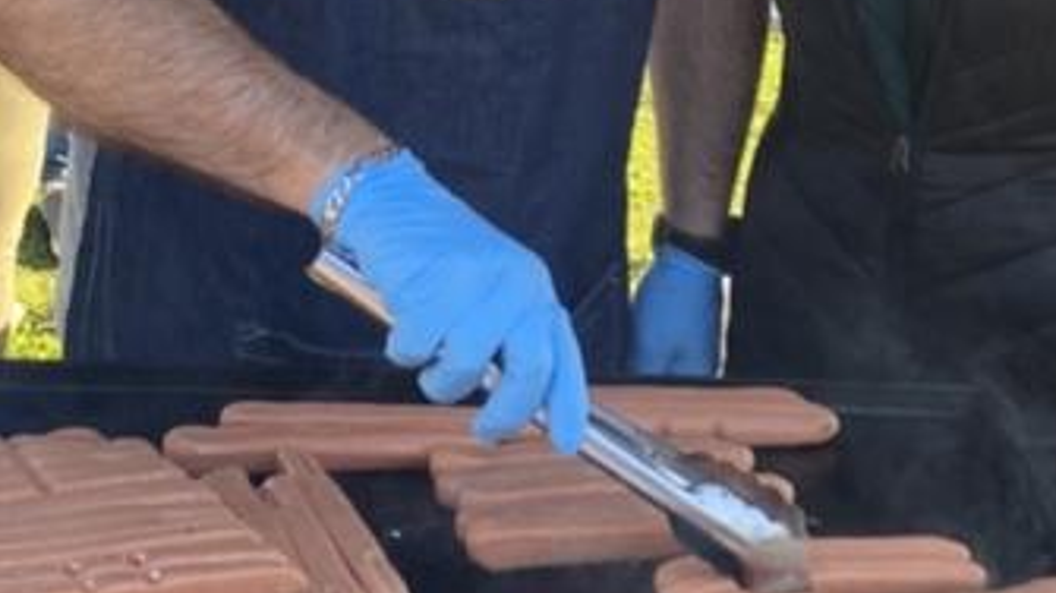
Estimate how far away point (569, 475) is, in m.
2.279
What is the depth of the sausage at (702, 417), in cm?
243.2
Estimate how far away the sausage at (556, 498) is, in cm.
220.5
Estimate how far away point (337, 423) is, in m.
2.357
